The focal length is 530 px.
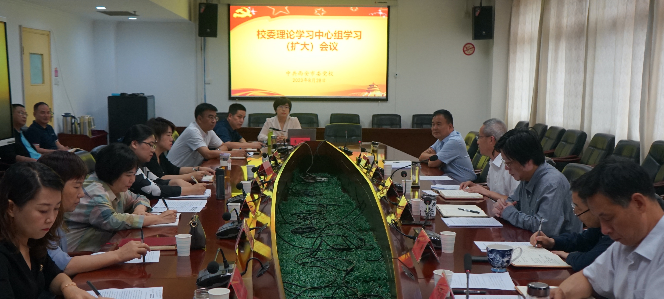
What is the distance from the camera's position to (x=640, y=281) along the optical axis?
1467 millimetres

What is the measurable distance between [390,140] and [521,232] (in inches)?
207

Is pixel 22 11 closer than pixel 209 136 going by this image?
No

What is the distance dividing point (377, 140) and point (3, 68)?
4.64 metres

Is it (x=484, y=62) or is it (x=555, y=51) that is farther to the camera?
(x=484, y=62)

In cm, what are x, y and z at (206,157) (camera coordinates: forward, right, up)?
(488, -117, -7)

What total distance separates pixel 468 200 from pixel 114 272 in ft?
6.39

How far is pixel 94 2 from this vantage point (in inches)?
248

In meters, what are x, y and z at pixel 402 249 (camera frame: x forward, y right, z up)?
(2.07, 0.27, -0.39)

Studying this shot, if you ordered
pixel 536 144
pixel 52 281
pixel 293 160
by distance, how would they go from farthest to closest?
pixel 293 160
pixel 536 144
pixel 52 281

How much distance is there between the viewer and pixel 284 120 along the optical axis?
634cm

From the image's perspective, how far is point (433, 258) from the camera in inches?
76.8

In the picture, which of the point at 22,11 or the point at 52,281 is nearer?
the point at 52,281

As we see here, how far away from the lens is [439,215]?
262cm

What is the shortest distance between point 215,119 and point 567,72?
425cm

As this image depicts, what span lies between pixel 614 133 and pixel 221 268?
506 cm

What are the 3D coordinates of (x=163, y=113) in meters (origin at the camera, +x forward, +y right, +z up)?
(8.73, -2.80, 0.59)

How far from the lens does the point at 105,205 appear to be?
2.34 meters

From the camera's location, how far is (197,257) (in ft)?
6.45

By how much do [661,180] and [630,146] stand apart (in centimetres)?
67

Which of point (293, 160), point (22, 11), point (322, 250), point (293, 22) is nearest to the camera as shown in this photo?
point (322, 250)

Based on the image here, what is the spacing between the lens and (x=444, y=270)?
1610mm

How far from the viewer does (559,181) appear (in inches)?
94.6
